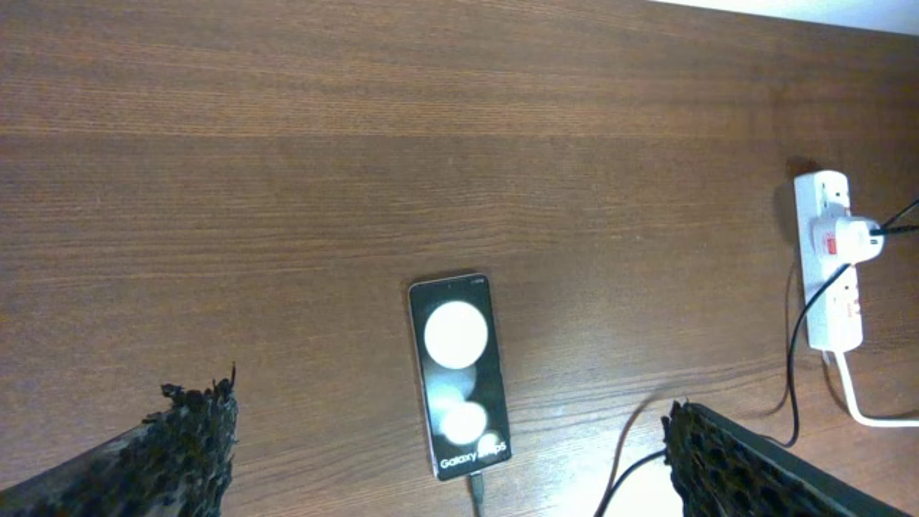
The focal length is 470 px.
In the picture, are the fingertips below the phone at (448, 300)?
Yes.

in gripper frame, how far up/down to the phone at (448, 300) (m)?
Move 0.131 m down.

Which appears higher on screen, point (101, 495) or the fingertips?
In the frame, the fingertips appear higher than point (101, 495).

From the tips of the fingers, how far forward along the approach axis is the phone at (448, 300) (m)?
That'd be 0.265 m.

